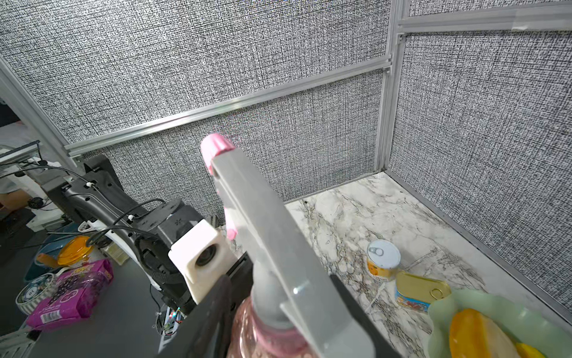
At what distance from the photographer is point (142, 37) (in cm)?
50.4

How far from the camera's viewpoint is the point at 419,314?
43.7cm

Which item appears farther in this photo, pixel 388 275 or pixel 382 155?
pixel 382 155

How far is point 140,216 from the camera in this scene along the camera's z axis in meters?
0.295

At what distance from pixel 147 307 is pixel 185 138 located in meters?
0.470

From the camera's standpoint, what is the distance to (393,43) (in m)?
0.627

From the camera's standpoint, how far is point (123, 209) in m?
0.299

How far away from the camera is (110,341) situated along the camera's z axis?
1.670ft

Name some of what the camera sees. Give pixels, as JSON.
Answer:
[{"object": "grey-and-pink nozzle", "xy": [263, 223]}]

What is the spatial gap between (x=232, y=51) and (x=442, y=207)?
2.557 ft

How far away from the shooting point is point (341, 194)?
0.771 metres

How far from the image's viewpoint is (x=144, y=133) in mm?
597

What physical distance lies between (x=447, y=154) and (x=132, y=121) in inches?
36.52

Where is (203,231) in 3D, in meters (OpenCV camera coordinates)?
(-0.056, 0.040, 0.149)

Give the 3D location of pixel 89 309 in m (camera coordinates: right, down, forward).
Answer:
(-0.542, 0.363, 0.572)

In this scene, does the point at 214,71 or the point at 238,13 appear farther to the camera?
the point at 214,71

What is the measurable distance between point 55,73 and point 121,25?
0.681 ft
